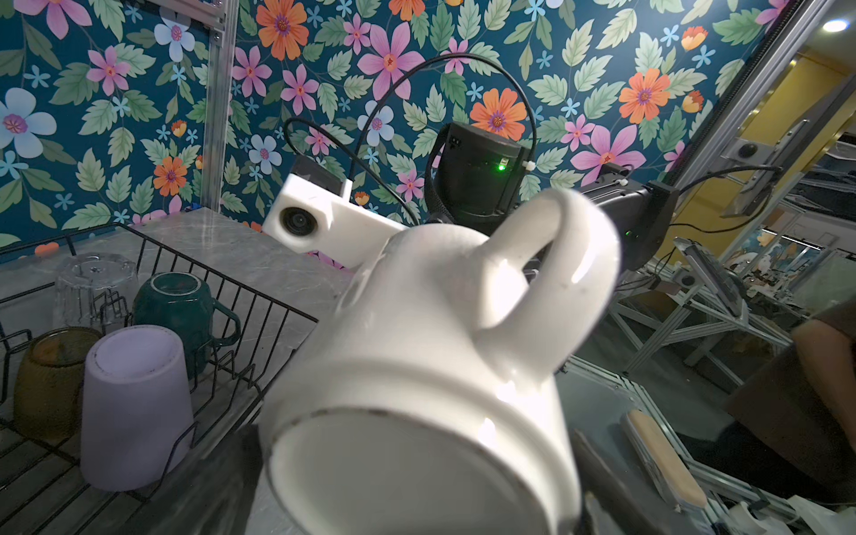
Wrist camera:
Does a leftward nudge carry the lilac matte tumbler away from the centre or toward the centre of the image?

away from the centre

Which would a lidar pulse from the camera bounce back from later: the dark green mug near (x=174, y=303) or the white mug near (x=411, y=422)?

the dark green mug

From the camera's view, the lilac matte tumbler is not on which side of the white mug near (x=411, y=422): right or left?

right

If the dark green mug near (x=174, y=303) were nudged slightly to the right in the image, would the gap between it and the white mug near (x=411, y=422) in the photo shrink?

yes

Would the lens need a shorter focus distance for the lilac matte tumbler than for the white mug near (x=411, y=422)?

no

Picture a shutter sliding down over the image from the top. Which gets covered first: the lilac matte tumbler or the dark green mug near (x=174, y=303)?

the dark green mug

